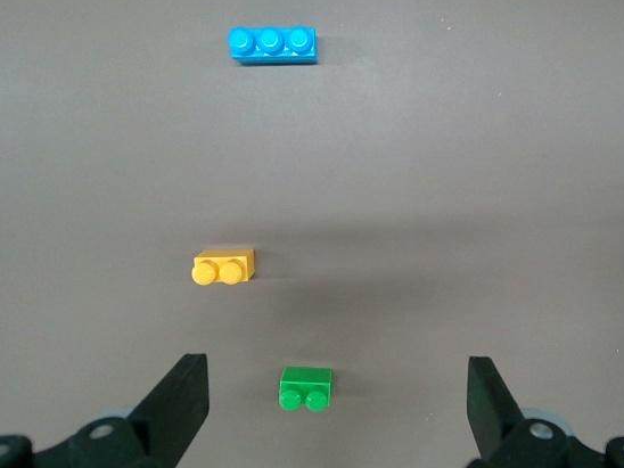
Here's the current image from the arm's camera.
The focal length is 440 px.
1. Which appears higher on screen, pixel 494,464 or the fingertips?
the fingertips
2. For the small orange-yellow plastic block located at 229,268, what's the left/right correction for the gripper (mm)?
150 mm to the left
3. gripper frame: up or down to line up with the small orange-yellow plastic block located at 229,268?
down
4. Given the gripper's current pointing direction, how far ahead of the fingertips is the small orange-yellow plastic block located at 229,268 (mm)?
342 mm
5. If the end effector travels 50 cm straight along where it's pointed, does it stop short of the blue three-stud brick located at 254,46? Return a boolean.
false
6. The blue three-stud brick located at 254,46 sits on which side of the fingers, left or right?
left
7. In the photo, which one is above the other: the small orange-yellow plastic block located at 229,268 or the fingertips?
the small orange-yellow plastic block located at 229,268
